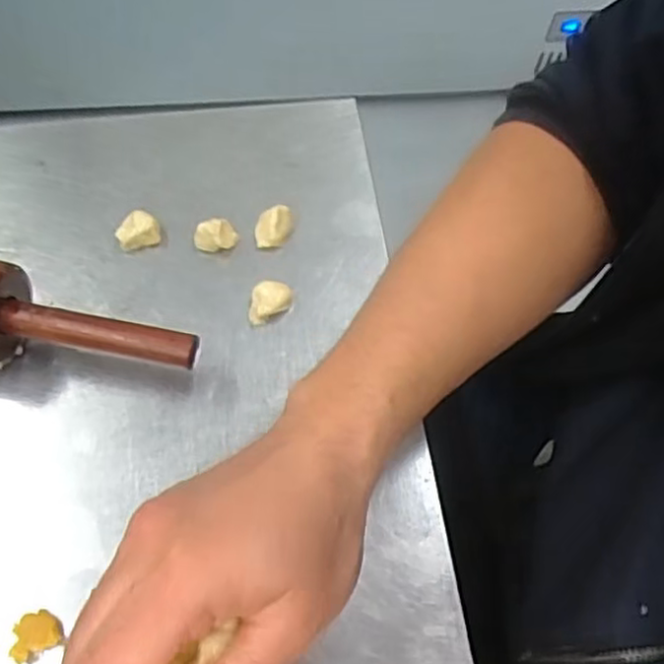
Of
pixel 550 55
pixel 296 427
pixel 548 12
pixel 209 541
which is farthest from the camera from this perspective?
pixel 548 12

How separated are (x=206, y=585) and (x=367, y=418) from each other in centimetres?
9.6

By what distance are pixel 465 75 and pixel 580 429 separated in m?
2.122

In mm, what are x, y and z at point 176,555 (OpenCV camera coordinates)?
(-54, 78, 243)

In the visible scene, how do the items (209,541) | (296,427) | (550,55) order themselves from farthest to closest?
(550,55) → (296,427) → (209,541)

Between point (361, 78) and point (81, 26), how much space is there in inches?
36.48

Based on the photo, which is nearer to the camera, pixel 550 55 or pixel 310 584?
pixel 310 584

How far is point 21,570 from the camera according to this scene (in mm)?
372

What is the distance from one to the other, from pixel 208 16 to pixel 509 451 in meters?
1.627

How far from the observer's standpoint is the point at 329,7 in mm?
2015

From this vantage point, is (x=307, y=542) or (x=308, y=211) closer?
(x=307, y=542)

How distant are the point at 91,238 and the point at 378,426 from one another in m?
0.272

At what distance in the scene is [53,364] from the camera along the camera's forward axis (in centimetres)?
42.4

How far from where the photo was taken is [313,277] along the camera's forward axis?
1.508 ft

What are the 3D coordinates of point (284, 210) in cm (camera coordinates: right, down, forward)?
(-3.2, -8.1, 46.6)

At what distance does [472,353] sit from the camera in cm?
34.0

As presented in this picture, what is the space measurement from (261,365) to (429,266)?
0.140m

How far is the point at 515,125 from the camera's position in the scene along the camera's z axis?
1.200 feet

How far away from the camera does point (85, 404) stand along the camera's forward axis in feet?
1.350

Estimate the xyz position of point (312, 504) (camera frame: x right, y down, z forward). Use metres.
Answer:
(-0.007, 0.065, 0.262)

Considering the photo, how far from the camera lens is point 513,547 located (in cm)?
46.9

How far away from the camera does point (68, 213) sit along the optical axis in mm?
477

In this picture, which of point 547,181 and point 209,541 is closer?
point 209,541
